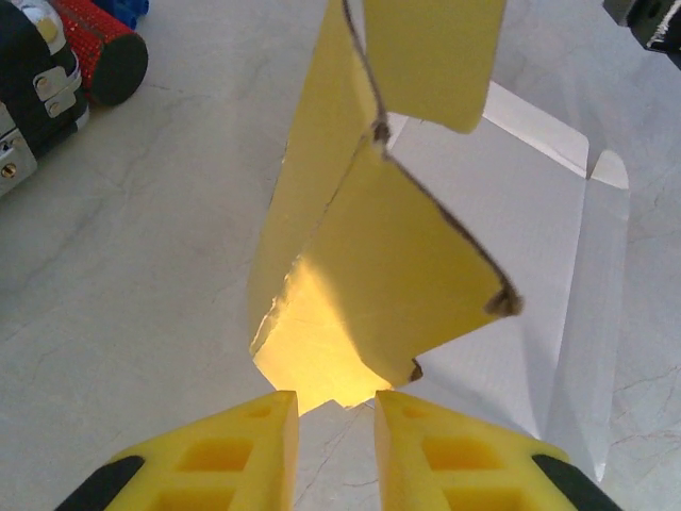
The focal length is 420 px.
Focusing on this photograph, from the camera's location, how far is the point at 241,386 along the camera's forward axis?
0.17 m

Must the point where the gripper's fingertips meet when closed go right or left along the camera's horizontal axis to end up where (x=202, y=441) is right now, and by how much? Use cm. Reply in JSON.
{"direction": "left", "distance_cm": 2.3}

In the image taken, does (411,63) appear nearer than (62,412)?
Yes

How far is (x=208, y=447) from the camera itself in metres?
0.07

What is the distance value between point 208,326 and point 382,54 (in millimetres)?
131

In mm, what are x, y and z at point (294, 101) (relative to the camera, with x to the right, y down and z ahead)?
(-24, -92, 247)

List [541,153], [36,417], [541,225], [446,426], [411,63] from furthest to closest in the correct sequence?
1. [541,153]
2. [541,225]
3. [36,417]
4. [411,63]
5. [446,426]

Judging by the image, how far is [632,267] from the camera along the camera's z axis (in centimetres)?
27.0

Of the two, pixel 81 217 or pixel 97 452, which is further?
pixel 81 217

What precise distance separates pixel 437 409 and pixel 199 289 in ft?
0.44

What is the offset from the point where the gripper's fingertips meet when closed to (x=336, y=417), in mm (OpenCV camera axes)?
(0, 34, 87)

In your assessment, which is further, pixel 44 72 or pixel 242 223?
pixel 242 223

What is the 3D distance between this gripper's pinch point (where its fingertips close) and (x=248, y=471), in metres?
0.04

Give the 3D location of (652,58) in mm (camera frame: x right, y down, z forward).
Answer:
(306, -191, 398)

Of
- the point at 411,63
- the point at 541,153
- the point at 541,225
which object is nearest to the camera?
the point at 411,63

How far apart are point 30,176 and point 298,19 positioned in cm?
19.1

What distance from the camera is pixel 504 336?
0.723ft

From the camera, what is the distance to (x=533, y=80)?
0.33 metres

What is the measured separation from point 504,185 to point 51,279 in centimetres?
25.2

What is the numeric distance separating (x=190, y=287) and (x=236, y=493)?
0.14 meters

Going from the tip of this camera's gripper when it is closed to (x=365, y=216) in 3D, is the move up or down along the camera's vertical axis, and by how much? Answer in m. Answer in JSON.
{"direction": "up", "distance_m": 0.041}

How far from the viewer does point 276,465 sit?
0.212 ft

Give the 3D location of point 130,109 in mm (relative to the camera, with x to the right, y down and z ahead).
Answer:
(-105, -76, 214)

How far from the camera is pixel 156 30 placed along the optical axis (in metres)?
0.24

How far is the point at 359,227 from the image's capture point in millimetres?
65

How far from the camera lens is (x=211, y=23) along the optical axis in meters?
0.25
